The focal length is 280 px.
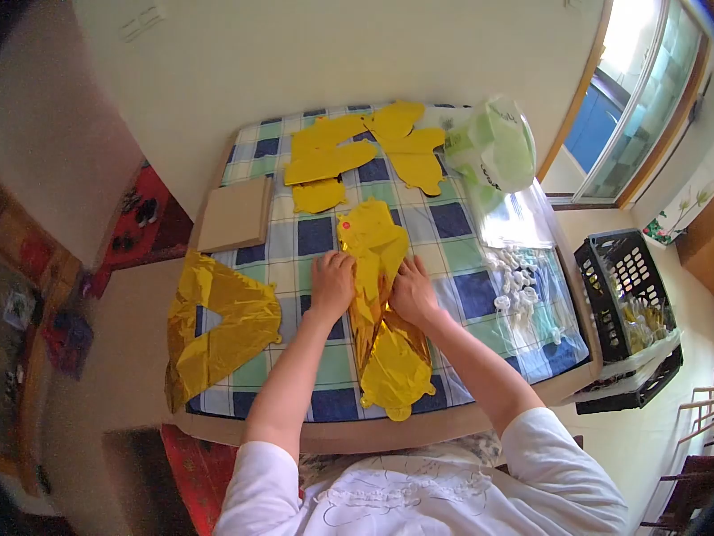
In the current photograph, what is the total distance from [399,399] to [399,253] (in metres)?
0.267

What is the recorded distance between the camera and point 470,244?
0.535m

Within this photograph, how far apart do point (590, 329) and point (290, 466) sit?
631 millimetres

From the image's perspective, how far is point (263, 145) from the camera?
0.741 meters

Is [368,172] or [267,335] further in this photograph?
[368,172]

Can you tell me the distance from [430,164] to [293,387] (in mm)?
590

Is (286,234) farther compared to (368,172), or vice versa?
(368,172)

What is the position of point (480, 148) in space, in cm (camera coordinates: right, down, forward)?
(27.1, -26.2, 52.1)

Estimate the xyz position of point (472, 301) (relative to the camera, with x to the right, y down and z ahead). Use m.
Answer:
(0.217, 0.064, 0.481)

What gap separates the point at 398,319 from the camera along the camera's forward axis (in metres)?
0.480

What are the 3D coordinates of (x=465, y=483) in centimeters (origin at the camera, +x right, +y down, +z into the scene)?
(13.3, 26.6, 24.0)

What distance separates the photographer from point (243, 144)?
2.433 ft

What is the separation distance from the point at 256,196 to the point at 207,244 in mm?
163

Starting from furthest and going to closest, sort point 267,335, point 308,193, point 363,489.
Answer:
1. point 308,193
2. point 267,335
3. point 363,489

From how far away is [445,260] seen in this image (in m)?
0.527

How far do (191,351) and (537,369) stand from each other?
676 millimetres

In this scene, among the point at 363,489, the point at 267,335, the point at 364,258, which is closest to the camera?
the point at 363,489

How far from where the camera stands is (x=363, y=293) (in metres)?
0.499

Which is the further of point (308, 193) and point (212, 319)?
point (308, 193)

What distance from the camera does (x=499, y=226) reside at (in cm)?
54.7

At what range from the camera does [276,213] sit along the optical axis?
0.603 m

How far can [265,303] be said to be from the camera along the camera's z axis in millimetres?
506

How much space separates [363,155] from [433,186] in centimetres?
20.0
